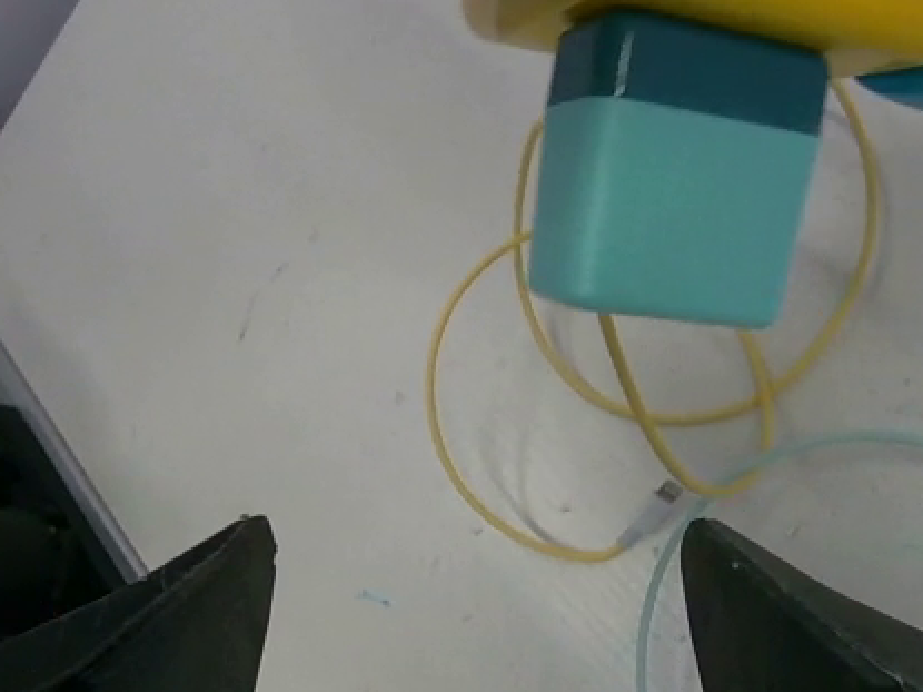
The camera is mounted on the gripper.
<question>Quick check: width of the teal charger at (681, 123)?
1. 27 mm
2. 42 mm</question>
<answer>2.</answer>
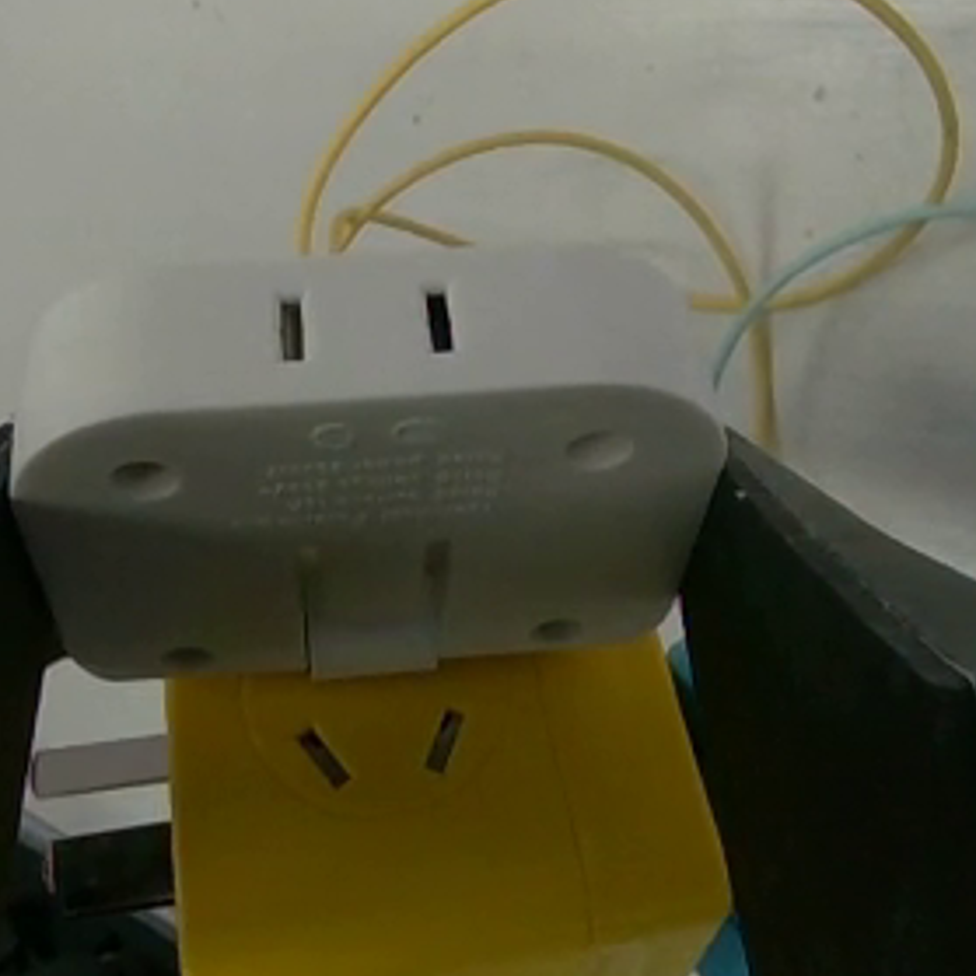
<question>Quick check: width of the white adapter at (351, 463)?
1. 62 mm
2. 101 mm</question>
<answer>1.</answer>
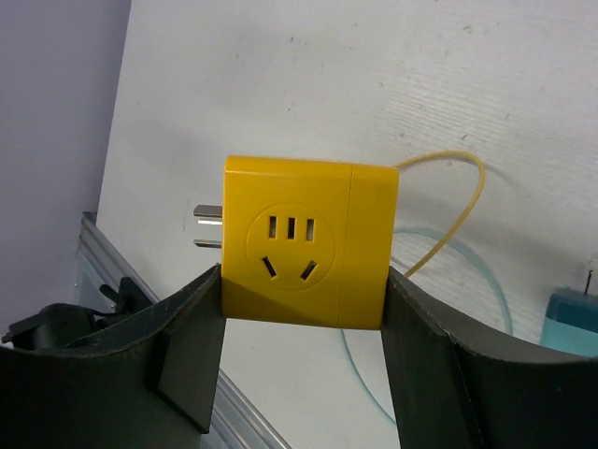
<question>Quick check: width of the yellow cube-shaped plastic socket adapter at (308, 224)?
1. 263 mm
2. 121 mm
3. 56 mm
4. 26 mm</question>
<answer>3.</answer>
